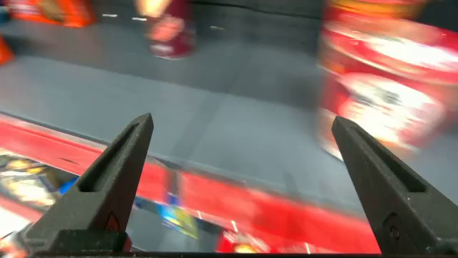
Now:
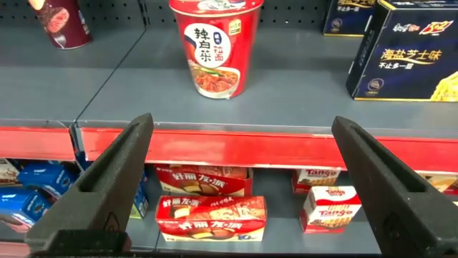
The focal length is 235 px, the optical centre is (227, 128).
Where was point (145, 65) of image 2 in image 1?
[257, 92]
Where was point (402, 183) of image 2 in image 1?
on the gripper
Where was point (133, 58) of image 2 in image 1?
[242, 80]
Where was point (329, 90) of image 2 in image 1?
out of view
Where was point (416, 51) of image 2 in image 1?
out of view
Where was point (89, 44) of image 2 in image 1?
[190, 55]
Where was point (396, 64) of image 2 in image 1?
out of view
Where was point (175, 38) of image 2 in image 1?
[286, 60]
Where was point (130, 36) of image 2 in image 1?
[236, 50]
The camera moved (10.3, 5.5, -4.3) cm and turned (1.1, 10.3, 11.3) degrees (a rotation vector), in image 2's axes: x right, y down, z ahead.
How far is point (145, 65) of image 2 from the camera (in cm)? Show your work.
In image 1: (257, 92)
Lens distortion: small
Without the rotation = (257, 92) rotated by (-1.1, -10.3, -11.3) degrees = (208, 96)
Parallax in x = 208 - 145 = 63 px
Pixels from centre = 208 - 227 = -19 px
Depth = (focal length * move right - pixels from centre * move ahead) / parallax = (235 * 10.3 - (-19) * (-4.3)) / 63 = (2420.5 - 81.7) / 63 = 2338.8 / 63 = 37.1 cm
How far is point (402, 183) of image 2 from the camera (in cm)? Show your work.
In image 1: it moves with the camera, so can't triangulate
Estimated depth ~ 8.3 cm
